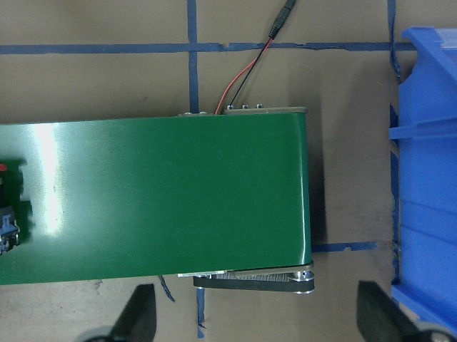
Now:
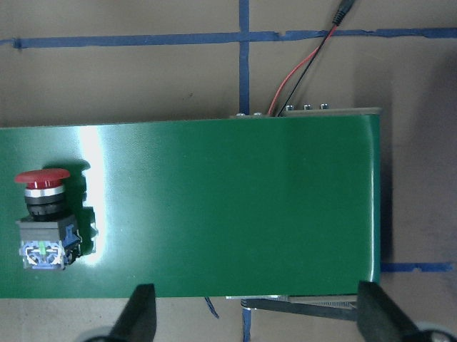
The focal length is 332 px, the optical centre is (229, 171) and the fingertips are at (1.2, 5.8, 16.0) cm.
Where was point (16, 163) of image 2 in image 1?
out of view
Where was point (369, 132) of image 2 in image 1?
[297, 127]
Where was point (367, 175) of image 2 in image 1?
[296, 165]
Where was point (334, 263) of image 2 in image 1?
[271, 242]
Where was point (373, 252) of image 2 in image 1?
[304, 233]
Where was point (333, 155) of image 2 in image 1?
[267, 148]
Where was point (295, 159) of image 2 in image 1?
[235, 151]
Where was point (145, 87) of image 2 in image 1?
[101, 91]
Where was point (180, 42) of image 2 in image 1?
[135, 51]
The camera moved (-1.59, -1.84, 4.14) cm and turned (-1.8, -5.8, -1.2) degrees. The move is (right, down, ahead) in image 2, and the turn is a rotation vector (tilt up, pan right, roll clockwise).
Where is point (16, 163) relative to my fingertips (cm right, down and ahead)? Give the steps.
In image 1: out of view, so can't triangulate
Depth by eye ≈ 28.5 cm
Right of the camera = (x - centre x) * depth / focal length = (16 - 229) * 28.5 / 332 = -18.3 cm
Down from the camera = (y - centre y) * depth / focal length = (163 - 171) * 28.5 / 332 = -0.7 cm
From the fingertips = (right, down, depth) - fingertips = (-18.3, -0.7, 28.5) - (1.2, 5.8, 16.0) = (-19.5, -6.5, 12.5) cm
Between the fingers? no
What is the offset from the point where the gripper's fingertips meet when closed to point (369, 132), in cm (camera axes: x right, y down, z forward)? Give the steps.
In image 1: (297, 127)
Lens distortion: small
Corrected for the turn = (297, 127) rotated by (1.8, 5.8, 1.2) degrees = (334, 117)
Shift in x = 334 - 369 = -35 px
Pixels from centre = 334 - 229 = 105 px
Depth = (focal length * move right - pixels from centre * move ahead) / shift = (332 * (-1.59) - 105 * 4.14) / (-35) = (-527.88 - 434.7) / (-35) = -962.58 / (-35) = 27.5 cm
Right of the camera = (x - centre x) * depth / focal length = (369 - 229) * 27.5 / 332 = 11.6 cm
Down from the camera = (y - centre y) * depth / focal length = (132 - 171) * 27.5 / 332 = -3.2 cm
From the fingertips = (right, down, depth) - fingertips = (11.6, -3.2, 27.5) - (1.2, 5.8, 16.0) = (10.4, -9.0, 11.5) cm
Between the fingers? no
